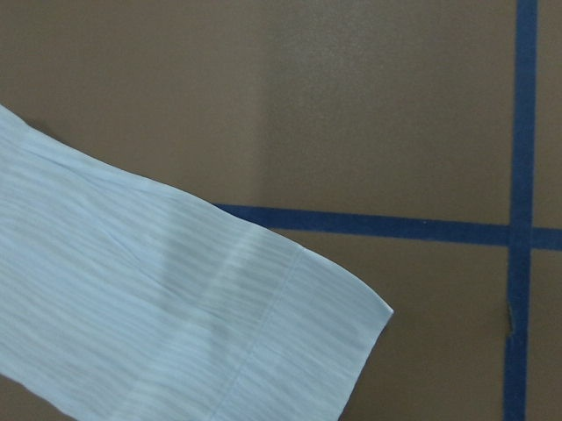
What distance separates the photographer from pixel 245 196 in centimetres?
19.9

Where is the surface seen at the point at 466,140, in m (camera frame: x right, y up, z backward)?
(0.087, 0.032, -0.192)

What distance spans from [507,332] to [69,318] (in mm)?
207

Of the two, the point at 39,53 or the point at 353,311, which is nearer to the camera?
the point at 353,311

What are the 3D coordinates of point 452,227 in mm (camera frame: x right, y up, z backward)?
(79, -9, -189)

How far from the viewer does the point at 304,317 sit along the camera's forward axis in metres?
0.19

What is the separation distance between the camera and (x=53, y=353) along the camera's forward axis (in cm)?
19.9

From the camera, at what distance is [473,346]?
7.21 inches

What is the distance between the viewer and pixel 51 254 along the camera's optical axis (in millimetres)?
204

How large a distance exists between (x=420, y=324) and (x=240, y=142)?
121 mm

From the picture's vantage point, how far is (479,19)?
198 mm

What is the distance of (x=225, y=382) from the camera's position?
0.19 meters

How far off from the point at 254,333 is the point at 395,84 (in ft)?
0.45

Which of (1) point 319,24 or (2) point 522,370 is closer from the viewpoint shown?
(2) point 522,370

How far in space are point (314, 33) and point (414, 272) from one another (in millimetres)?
127

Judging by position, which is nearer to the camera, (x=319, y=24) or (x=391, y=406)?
(x=391, y=406)

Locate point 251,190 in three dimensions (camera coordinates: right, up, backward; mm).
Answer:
(-15, 9, -199)

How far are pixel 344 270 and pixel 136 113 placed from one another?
13.1 centimetres

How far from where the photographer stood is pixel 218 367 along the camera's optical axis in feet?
0.62

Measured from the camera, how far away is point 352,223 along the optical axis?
19.3cm

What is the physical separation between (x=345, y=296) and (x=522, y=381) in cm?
8.6
